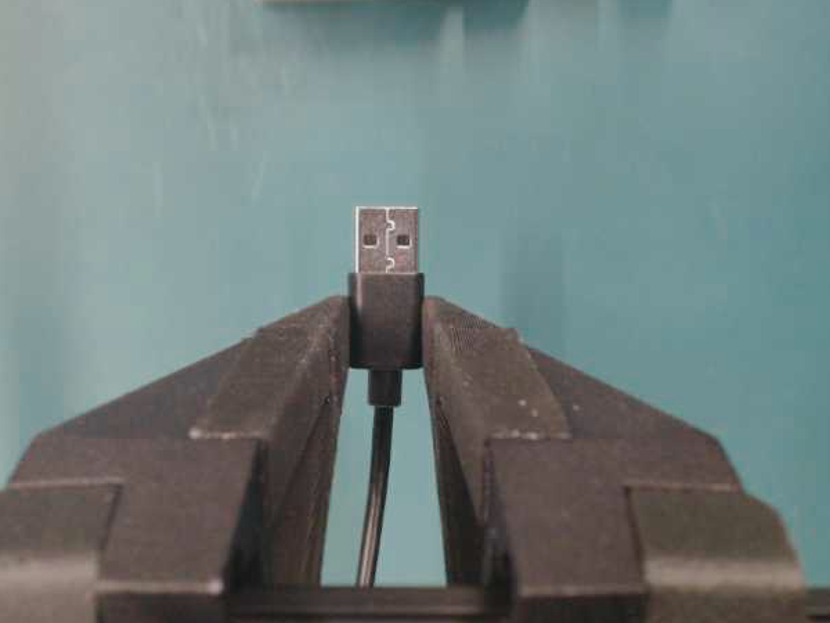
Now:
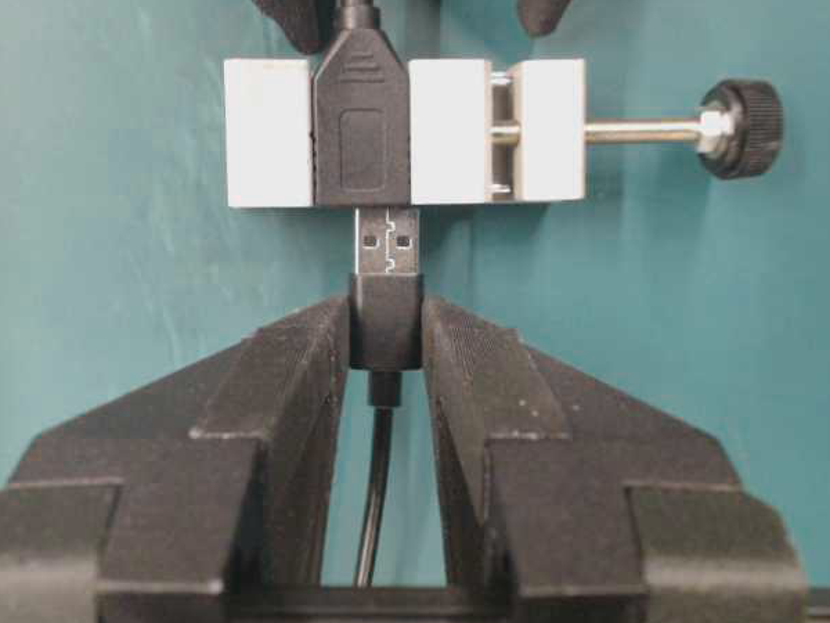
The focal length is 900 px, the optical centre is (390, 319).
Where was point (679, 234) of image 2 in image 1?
[650, 23]
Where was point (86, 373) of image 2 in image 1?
[136, 154]
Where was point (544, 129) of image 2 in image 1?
out of view
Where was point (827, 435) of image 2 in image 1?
[798, 206]
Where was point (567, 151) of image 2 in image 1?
out of view
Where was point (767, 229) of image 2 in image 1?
[730, 16]
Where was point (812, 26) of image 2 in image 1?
out of view
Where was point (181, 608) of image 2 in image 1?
on the gripper
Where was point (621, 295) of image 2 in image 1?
[600, 79]
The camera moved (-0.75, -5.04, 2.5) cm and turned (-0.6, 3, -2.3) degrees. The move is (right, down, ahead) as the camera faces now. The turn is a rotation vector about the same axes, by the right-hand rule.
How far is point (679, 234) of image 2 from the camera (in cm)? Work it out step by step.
In image 1: (650, 23)
Lens distortion: small
Corrected for the turn = (650, 23) rotated by (0.6, -3, 2.3) degrees = (612, 26)
Shift in y = 26 − 234 = -208 px
Pixels from centre = 26 − 319 = -293 px
Depth = (focal length × move down − pixels from centre × move ahead) ÷ shift = (900 × (-5.04) − (-293) × 2.5) ÷ (-208) = (-4536 − (-732.5)) ÷ (-208) = -3803.5 ÷ (-208) = 18.3 cm
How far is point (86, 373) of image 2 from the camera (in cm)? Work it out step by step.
In image 1: (136, 154)
Lens distortion: small
Corrected for the turn = (136, 154) rotated by (0.6, -3, 2.3) degrees = (91, 130)
Shift in y = 130 − 373 = -243 px
Pixels from centre = 130 − 319 = -189 px
Depth = (focal length × move down − pixels from centre × move ahead) ÷ shift = (900 × (-5.04) − (-189) × 2.5) ÷ (-243) = (-4536 − (-472.5)) ÷ (-243) = -4063.5 ÷ (-243) = 16.7 cm
